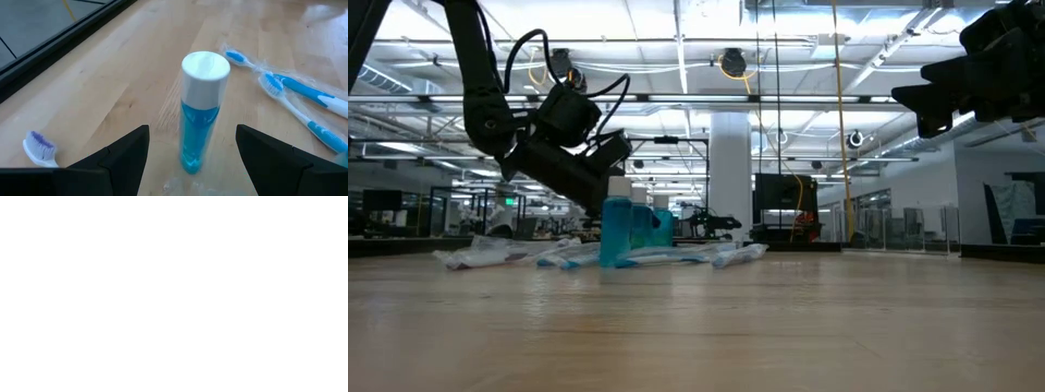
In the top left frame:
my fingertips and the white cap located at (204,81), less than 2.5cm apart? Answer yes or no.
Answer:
No.
